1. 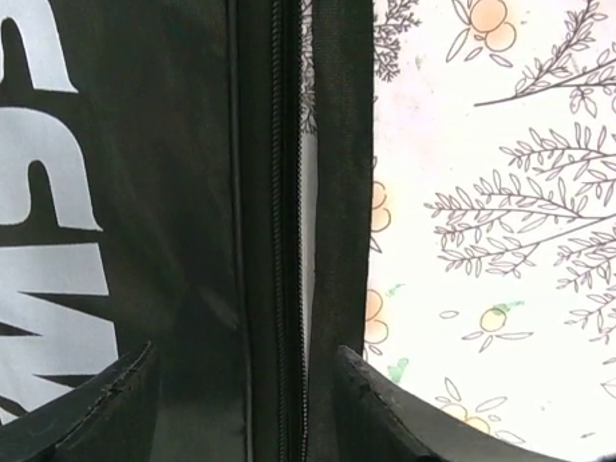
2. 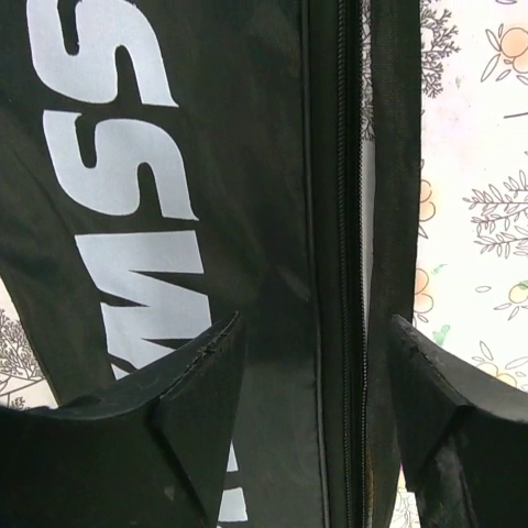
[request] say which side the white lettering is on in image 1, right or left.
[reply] left
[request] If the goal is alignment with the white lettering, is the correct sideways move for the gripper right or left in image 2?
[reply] left
